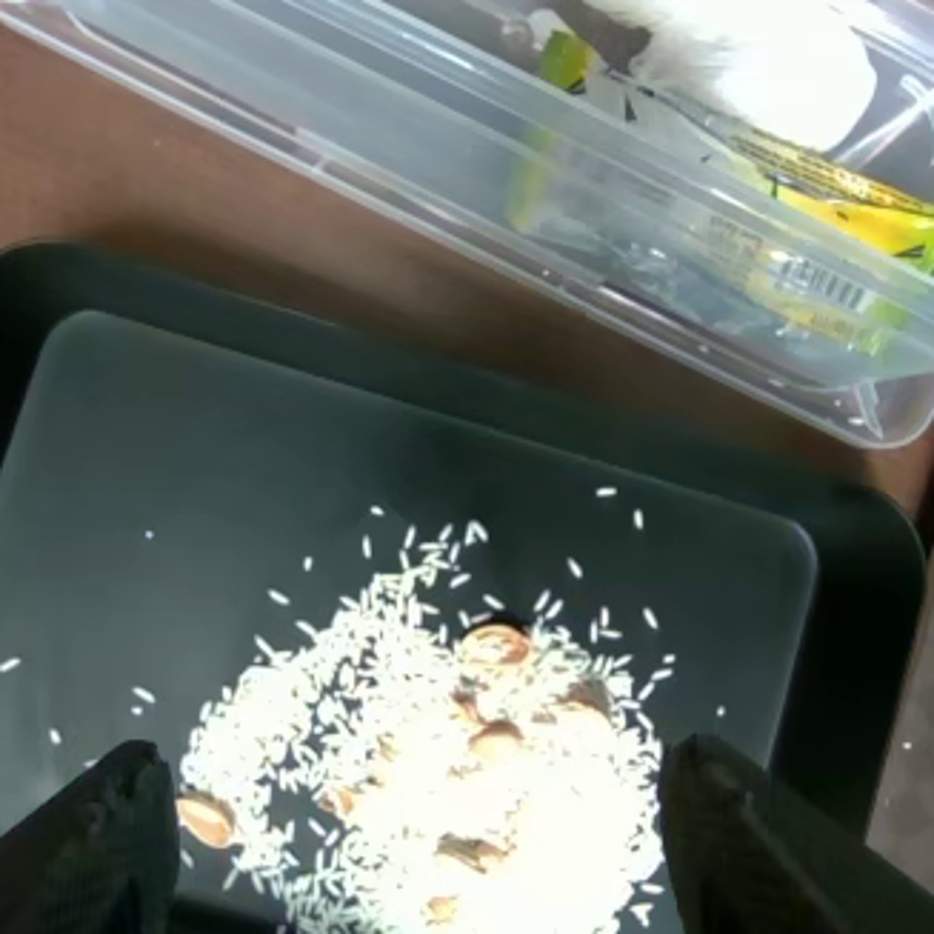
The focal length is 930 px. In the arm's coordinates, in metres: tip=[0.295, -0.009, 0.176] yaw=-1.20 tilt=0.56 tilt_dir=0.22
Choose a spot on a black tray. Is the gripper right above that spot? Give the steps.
Black tray: at (169, 432)
Where the gripper would land: (348, 630)
Gap right in the image ≈ -0.055 m
Gap up in the image ≈ 0.058 m
Image right, in the arm's axes = (cos(yaw), sin(yaw)) = (cos(-1.20), sin(-1.20)) = (0.362, -0.932)
Image up, in the arm's axes = (-sin(yaw), cos(yaw)) = (0.932, 0.362)
Move = gap right × image right + gap up × image up = -0.055 × (0.362, -0.932) + 0.058 × (0.932, 0.362) = (0.034, 0.072) m
Goal = tip + move = (0.295, -0.009) + (0.034, 0.072) = (0.329, 0.063) m
Length of the move = √(0.034² + 0.072²) = 0.080 m
Lined up (within 0.02 m)? 0.080 ≥ 0.02, so no
